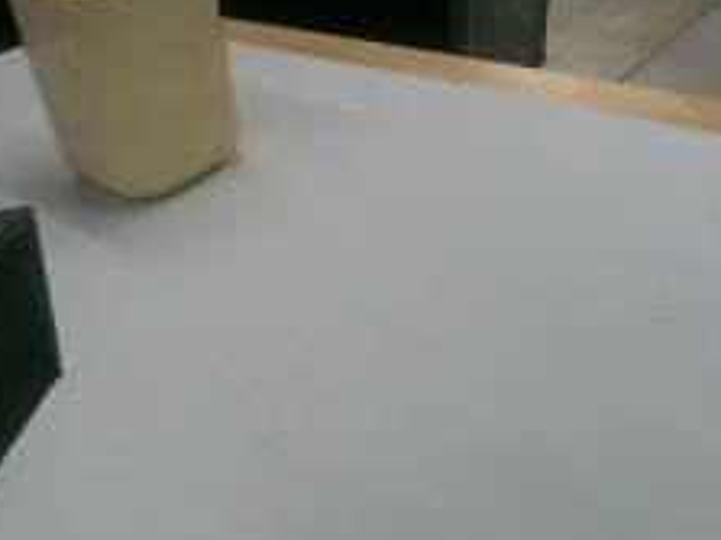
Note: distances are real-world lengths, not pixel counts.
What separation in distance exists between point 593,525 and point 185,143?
0.27 metres

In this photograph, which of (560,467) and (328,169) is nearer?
(560,467)

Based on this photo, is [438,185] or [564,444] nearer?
[564,444]

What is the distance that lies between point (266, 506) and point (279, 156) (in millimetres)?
240

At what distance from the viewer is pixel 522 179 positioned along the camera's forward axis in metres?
0.37

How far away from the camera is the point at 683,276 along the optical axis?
0.29 m

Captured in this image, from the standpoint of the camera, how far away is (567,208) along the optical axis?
34.3 centimetres

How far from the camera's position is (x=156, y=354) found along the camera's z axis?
0.28 m

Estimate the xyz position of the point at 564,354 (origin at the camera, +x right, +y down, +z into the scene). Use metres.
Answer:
(0.075, 0.031, 0.261)

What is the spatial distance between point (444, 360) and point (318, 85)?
11.71 inches

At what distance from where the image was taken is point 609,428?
0.756 feet

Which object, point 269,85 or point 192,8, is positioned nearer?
point 192,8

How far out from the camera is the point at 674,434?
0.741ft

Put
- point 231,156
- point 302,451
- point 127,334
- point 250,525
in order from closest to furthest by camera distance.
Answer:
point 250,525, point 302,451, point 127,334, point 231,156

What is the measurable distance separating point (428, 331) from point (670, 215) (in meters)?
0.14

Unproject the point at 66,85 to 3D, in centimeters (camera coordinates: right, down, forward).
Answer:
(-14.5, -9.1, 34.2)

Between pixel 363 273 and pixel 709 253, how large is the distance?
0.15m

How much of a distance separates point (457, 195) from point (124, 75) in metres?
0.17

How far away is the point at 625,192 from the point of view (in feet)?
1.15

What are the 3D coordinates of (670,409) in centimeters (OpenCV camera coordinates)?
(10.3, 4.6, 23.5)

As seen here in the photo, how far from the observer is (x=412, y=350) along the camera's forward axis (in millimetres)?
268

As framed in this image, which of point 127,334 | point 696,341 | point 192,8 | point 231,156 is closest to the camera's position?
point 696,341

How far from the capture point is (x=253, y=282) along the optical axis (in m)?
0.31
